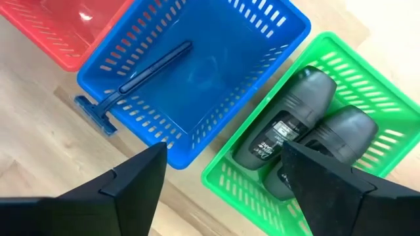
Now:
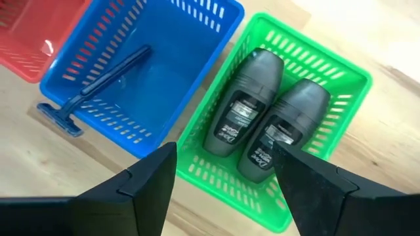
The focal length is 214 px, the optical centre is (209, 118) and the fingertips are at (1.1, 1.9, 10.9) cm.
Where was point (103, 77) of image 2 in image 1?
[143, 73]
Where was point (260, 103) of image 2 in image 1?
[303, 125]
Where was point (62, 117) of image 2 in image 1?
[98, 113]
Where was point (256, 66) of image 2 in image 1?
[308, 87]
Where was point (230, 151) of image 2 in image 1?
[259, 165]
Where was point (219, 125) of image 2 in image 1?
[256, 141]
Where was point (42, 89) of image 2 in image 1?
[80, 80]
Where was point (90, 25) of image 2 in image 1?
[137, 14]
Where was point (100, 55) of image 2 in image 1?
[138, 45]
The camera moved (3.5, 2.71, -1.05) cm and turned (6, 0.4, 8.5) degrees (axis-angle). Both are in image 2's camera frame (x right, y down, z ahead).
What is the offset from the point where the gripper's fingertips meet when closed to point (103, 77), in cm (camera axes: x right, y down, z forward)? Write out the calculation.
Same point in image 1: (143, 73)
Lens distortion: small
Without the rotation = (143, 73) rotated by (-6, -0.4, -8.5) degrees = (138, 106)
Shift in x = 138 - 103 = 35 px
Pixels from centre = 138 - 209 = -71 px
Depth = (focal length * move right - pixels from centre * move ahead) / shift = (214 * 3.5 - (-71) * (-1.05)) / 35 = (749 - 74.55) / 35 = 674.45 / 35 = 19.3 cm
Right of the camera ~ -9.7 cm
Down from the camera ~ -3.8 cm
From the fingertips = (right, down, depth) - fingertips = (-9.7, -3.8, 19.3) - (1.1, 1.9, 10.9) = (-10.8, -5.7, 8.4) cm
If I closed now, would that point be between the fingertips? no
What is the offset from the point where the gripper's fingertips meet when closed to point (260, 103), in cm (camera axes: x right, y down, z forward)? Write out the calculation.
Same point in image 1: (303, 125)
Lens distortion: small
Without the rotation = (303, 125) rotated by (-6, -0.4, -8.5) degrees = (303, 133)
Shift in x = 303 - 260 = 43 px
Pixels from centre = 303 - 209 = 94 px
Depth = (focal length * move right - pixels from centre * move ahead) / shift = (214 * 3.5 - 94 * (-1.05)) / 43 = (749 - (-98.7)) / 43 = 847.7 / 43 = 19.7 cm
Right of the camera = (x - centre x) * depth / focal length = (260 - 209) * 19.7 / 214 = 4.7 cm
Down from the camera = (y - centre y) * depth / focal length = (103 - 118) * 19.7 / 214 = -1.4 cm
From the fingertips = (right, down, depth) - fingertips = (4.7, -1.4, 19.7) - (1.1, 1.9, 10.9) = (3.6, -3.3, 8.8) cm
If I closed now, would that point be between the fingertips? no
